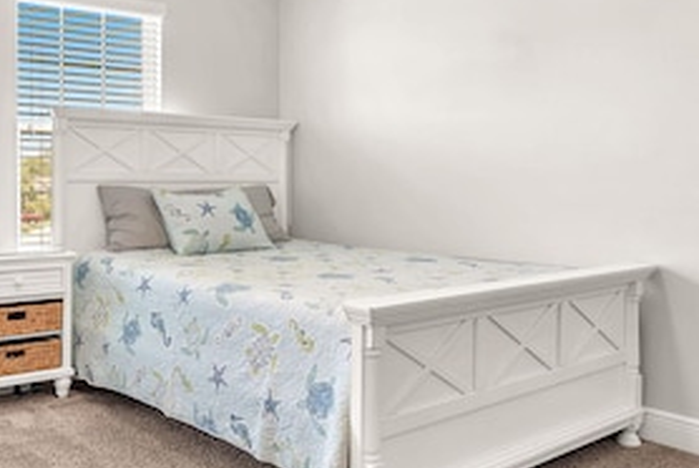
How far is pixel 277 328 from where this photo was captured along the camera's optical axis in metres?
2.55

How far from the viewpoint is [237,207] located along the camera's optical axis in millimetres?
4070

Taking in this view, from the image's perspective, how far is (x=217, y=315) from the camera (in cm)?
279

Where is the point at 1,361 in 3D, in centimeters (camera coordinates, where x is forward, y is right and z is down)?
(334, -160, 59)

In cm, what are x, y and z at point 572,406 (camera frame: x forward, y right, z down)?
(310, 78, 62)

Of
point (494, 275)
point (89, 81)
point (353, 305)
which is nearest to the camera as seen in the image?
point (353, 305)

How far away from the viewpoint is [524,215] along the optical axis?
3800 millimetres

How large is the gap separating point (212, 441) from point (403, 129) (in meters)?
2.01

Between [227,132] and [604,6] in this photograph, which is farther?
[227,132]

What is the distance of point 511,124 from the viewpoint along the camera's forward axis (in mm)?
3819

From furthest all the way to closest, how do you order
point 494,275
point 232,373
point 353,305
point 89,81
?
point 89,81
point 494,275
point 232,373
point 353,305

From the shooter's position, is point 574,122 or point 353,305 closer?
point 353,305

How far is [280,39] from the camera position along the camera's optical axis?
495 centimetres

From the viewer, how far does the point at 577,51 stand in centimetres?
359

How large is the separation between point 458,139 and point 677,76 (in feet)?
3.39

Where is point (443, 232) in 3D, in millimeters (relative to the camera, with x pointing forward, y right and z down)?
(4119, 451, -16)

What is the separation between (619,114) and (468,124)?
28.6 inches

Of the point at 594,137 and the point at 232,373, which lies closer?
the point at 232,373

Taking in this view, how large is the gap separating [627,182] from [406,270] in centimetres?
98

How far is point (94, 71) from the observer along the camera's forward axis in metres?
4.06

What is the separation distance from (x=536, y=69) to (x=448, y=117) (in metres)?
0.51

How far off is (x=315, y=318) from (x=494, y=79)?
6.35 ft

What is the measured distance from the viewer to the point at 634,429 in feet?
11.2
